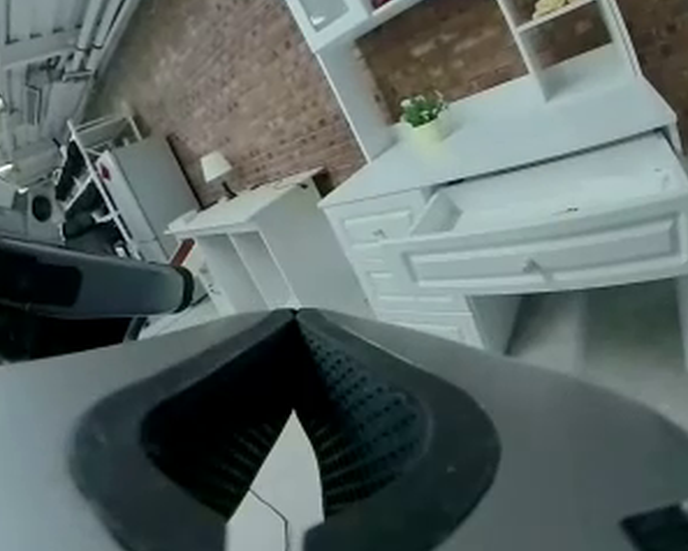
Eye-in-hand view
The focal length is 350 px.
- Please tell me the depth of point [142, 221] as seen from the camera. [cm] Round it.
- 264 cm
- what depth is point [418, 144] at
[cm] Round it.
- 124 cm
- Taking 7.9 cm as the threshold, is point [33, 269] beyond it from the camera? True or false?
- true
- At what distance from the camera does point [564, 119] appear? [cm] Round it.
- 79 cm
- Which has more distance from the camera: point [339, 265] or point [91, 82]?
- point [91, 82]
